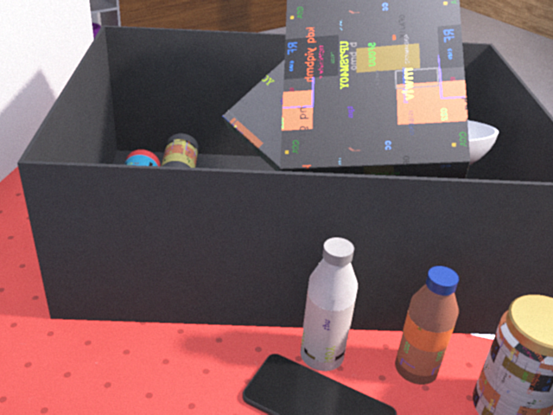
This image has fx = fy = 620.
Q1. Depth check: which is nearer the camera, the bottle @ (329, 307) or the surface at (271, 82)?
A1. the bottle @ (329, 307)

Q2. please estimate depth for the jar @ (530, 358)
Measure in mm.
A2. 578mm

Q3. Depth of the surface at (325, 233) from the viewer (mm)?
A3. 664mm

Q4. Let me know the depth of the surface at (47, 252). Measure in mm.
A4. 673mm

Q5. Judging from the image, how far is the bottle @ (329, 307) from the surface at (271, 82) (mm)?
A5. 307mm

